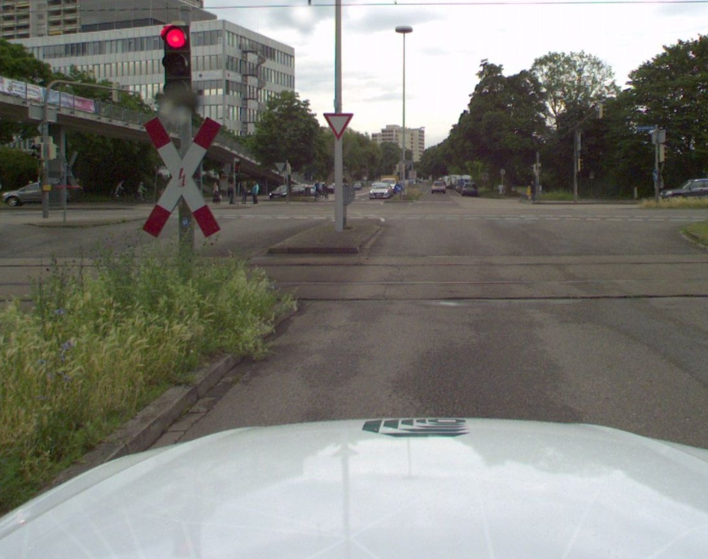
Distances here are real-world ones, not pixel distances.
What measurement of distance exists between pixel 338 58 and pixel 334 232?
15.5 feet

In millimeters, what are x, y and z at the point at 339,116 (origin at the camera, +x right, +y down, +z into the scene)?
(-341, -4419, 17014)

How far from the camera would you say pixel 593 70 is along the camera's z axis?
205ft

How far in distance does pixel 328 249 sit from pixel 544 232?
6290mm

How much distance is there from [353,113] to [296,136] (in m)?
35.8

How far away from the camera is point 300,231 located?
59.4 feet

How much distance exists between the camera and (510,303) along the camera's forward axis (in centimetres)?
786

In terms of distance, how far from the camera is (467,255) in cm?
1314

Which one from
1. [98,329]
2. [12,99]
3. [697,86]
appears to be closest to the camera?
[98,329]

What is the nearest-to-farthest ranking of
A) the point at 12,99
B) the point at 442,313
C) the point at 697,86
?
the point at 442,313
the point at 12,99
the point at 697,86

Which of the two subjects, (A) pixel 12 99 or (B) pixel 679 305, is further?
(A) pixel 12 99

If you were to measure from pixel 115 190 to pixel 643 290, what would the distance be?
2093 inches

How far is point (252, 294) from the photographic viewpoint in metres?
6.82

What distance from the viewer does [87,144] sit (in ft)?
208

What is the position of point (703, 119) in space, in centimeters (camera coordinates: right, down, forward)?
(2867, -1274, 4813)

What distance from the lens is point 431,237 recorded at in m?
16.2

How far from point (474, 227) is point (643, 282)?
9.31 metres

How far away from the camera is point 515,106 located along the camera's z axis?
6502 centimetres

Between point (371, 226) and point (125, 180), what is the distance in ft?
167

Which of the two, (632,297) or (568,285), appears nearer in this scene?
(632,297)

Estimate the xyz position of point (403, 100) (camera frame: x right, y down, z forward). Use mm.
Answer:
(4263, -14774, 51137)

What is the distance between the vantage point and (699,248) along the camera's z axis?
531 inches

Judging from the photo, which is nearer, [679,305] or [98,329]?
[98,329]
